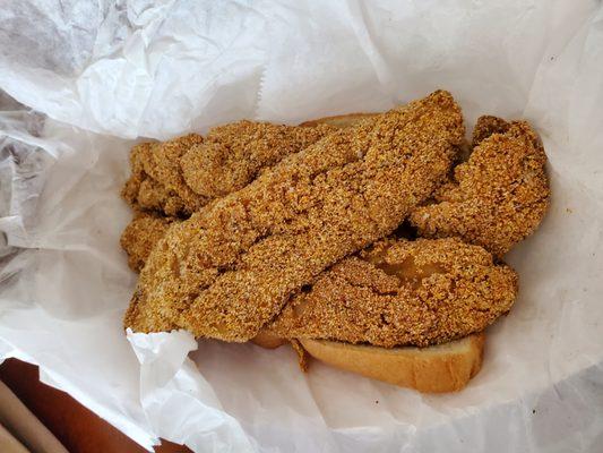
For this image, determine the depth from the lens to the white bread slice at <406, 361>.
527 millimeters

